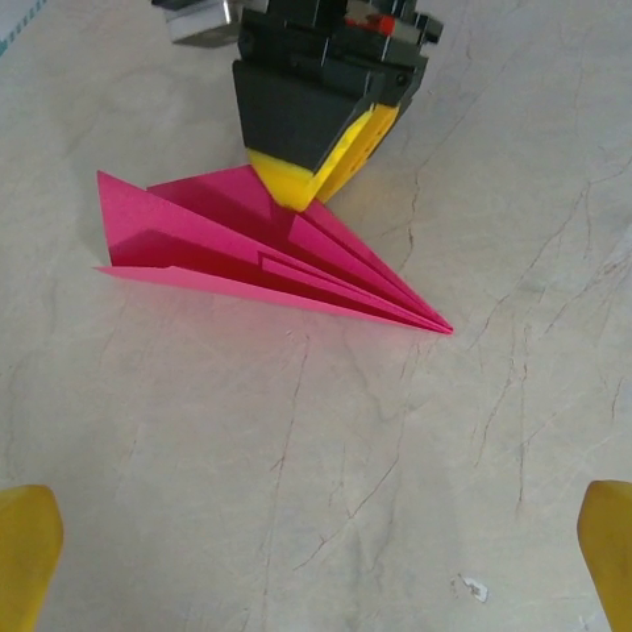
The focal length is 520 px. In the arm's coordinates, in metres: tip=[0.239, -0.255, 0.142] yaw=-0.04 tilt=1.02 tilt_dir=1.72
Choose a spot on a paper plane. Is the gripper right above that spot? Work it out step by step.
Paper plane: pixel (208, 233)
Where the gripper would land: (413, 572)
Gap right in the picture: about -0.082 m
Gap up in the picture: about 0.155 m
Picture right, in the arm's axes = (cos(yaw), sin(yaw)) = (cos(-0.04), sin(-0.04)) = (0.999, -0.040)
Picture up, in the arm's axes = (-sin(yaw), cos(yaw)) = (0.040, 0.999)
Move = gap right * picture right + gap up * picture up = -0.082 * (0.999, -0.040) + 0.155 * (0.040, 0.999) = (-0.076, 0.158) m
Goal = tip + move = (0.239, -0.255) + (-0.076, 0.158) = (0.163, -0.097) m
Distance to move = sqrt((-0.076)^2 + 0.158^2) = 0.175 m
Lined up (within 0.02 m)? 0.175 >= 0.02, so no
